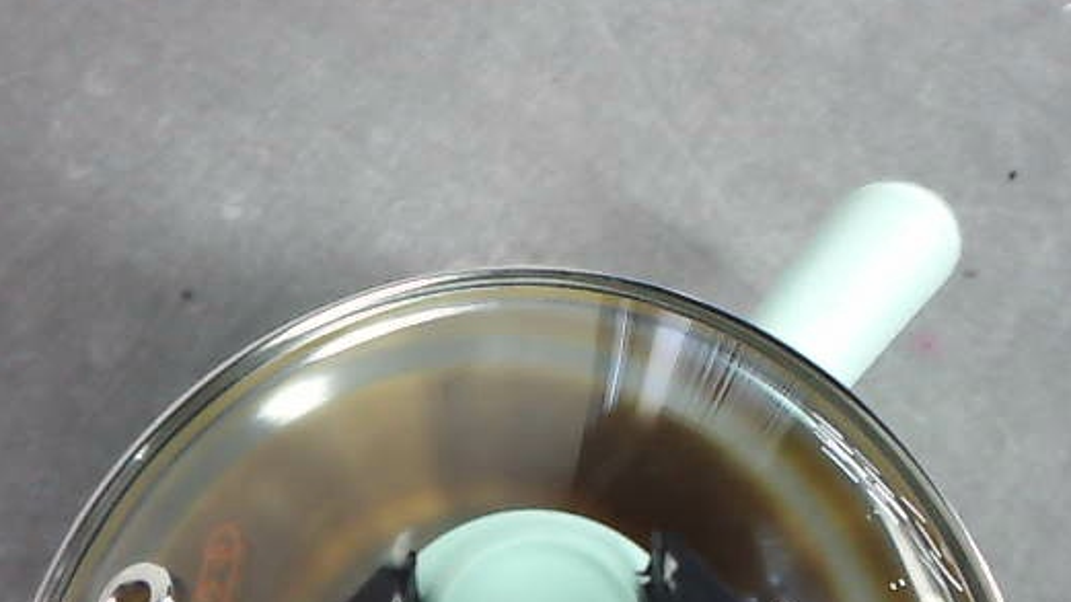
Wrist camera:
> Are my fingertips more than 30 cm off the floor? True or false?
false
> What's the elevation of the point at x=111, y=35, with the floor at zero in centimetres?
0.0
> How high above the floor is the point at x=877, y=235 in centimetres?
11.8
